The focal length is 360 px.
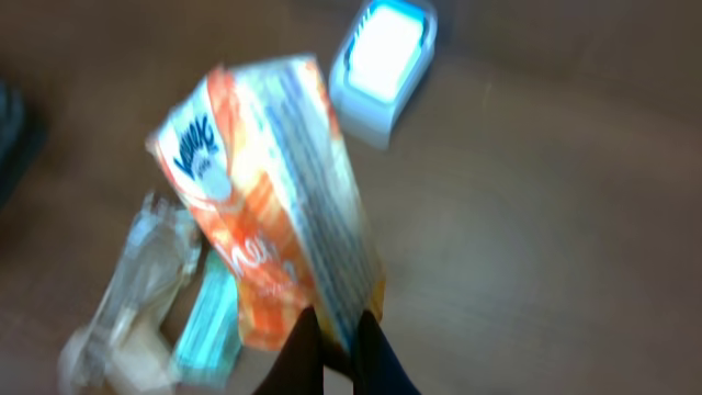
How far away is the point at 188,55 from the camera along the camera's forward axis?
498 mm

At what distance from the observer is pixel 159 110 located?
1.581ft

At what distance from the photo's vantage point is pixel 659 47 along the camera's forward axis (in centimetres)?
40.0

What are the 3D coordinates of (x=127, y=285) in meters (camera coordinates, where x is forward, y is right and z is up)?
(0.386, -0.241, -0.098)

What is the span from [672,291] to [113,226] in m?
0.628

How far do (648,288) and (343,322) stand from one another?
1.331 ft

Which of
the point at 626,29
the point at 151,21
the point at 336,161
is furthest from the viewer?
the point at 151,21

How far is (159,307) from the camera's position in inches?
15.44

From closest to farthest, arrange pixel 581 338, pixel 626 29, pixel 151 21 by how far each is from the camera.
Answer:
pixel 581 338 → pixel 626 29 → pixel 151 21

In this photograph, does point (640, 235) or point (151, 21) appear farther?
point (151, 21)

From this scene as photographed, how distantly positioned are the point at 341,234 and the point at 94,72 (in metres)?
0.596

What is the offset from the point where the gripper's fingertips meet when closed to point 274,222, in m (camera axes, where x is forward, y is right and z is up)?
(-0.014, -0.016, 0.029)

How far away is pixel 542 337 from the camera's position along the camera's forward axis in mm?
351

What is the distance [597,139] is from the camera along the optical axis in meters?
0.391

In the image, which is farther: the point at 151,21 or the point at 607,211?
the point at 151,21

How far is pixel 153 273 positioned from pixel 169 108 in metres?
0.232

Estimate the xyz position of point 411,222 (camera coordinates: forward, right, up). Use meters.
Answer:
(0.398, 0.071, -0.029)

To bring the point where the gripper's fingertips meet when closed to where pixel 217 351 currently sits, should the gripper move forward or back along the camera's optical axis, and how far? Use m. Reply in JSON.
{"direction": "forward", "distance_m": 0.270}

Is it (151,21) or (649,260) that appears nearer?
(649,260)

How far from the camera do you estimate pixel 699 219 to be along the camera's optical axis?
35.8cm

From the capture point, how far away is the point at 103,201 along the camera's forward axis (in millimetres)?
460

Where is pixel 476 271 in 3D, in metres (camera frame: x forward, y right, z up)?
(0.375, 0.136, -0.080)

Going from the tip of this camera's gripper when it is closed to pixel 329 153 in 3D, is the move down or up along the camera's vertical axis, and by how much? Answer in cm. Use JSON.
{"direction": "up", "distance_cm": 4.5}

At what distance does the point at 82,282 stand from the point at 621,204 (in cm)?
62.8

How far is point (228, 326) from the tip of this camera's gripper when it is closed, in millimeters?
314

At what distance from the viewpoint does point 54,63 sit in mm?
531

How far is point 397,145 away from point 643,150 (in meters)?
0.264
